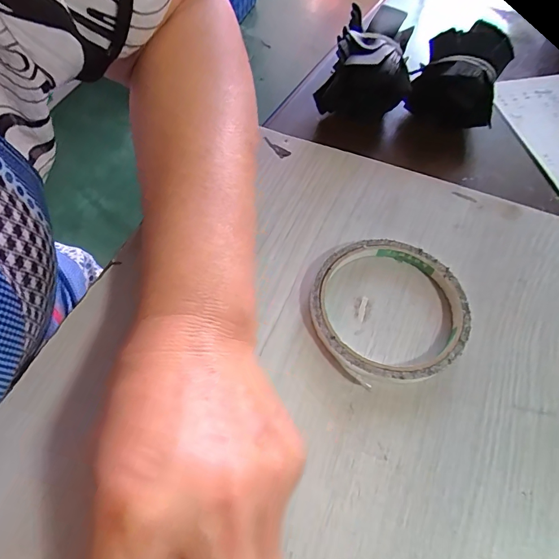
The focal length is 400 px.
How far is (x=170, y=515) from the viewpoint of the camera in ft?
0.39

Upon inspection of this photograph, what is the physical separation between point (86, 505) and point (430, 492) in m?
0.16

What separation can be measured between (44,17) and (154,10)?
0.06 m

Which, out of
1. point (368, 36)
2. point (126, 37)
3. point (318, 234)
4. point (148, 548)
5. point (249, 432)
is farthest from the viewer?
point (368, 36)

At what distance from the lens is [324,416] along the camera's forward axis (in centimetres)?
20.4

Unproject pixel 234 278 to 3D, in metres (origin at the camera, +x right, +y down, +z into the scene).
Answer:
(-0.022, -0.001, 0.193)

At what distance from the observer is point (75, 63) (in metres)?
0.19

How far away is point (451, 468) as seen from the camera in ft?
0.63

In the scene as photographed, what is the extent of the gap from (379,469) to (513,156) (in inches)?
11.29

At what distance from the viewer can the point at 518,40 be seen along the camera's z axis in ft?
1.26

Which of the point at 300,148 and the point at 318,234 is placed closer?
the point at 318,234

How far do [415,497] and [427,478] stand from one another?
10 millimetres

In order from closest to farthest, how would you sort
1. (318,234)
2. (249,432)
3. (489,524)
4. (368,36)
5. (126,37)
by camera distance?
(249,432) → (489,524) → (126,37) → (318,234) → (368,36)

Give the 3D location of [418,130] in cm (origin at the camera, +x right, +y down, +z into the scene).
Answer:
(11.5, -12.3, 32.9)

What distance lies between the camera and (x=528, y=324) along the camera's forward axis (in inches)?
9.16

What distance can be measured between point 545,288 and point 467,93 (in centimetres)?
15.3

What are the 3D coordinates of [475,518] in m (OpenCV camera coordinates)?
(0.090, 0.110, 0.182)

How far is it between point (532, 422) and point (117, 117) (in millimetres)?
1502

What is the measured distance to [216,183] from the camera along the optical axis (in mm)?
205

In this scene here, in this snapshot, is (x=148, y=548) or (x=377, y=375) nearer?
(x=148, y=548)

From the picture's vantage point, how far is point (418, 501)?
0.609 ft

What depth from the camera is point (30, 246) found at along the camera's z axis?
20.0 centimetres

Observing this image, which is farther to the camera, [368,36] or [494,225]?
[368,36]
